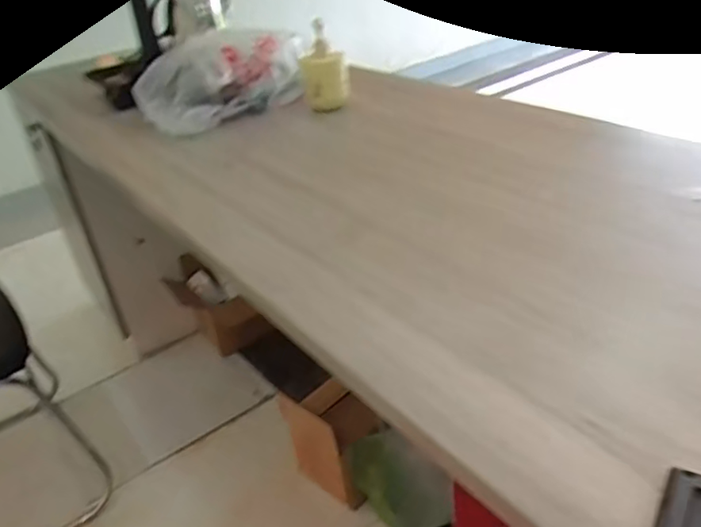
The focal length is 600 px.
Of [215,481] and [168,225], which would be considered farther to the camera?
[215,481]

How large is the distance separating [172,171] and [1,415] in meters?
0.852

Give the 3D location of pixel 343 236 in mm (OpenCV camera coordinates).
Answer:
(-7, -27, 613)

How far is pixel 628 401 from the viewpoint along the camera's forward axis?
0.417m

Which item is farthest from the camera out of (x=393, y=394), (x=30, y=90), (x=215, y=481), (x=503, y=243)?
(x=215, y=481)

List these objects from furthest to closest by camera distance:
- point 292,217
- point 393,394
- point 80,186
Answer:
point 80,186 > point 292,217 > point 393,394

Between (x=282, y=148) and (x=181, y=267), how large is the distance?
576mm

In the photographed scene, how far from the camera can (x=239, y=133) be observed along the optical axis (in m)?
0.884

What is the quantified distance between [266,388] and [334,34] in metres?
1.412

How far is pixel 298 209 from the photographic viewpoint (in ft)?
2.219

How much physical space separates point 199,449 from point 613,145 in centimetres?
100.4

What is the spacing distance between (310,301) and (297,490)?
0.807 meters

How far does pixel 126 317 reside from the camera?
1.324 metres

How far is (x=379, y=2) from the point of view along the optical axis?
226.2 cm

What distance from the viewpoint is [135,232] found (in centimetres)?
122.2

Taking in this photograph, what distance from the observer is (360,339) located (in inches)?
18.75

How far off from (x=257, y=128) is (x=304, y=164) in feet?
0.513

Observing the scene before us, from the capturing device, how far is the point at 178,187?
2.376 ft

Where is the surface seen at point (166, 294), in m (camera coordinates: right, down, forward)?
(-0.419, 0.071, 1.358)

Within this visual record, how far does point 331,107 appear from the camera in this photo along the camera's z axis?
3.052 ft

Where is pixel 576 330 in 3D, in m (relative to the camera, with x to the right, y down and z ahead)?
(0.183, 0.054, 0.483)

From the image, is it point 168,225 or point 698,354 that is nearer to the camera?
point 698,354

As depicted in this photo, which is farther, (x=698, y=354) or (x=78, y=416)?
(x=78, y=416)
